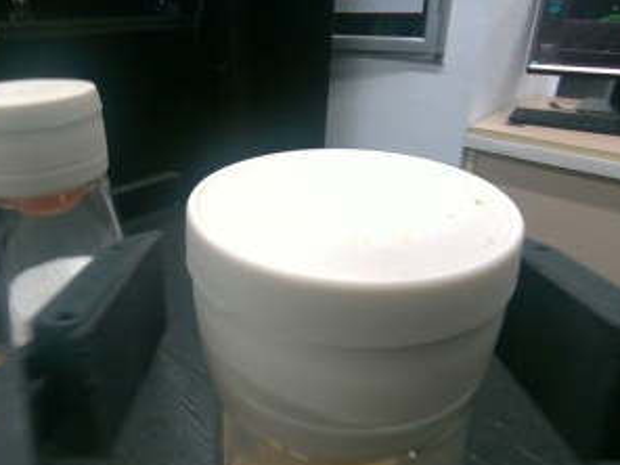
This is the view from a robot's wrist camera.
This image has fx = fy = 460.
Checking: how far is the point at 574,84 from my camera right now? The range from the camera to the point at 574,84 is 1.59 m.
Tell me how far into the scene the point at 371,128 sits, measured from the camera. Measured from the camera, the point at 371,128 is 1.57 m away.
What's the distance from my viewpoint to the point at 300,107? In camera coordinates, the point at 300,107 has a depth of 1.47 m.
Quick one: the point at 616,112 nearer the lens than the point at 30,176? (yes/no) No
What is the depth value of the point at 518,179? The distance from the camera to the point at 518,179 is 1.32 m.
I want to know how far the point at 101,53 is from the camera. The point at 101,53 sits 1.21 m from the camera.
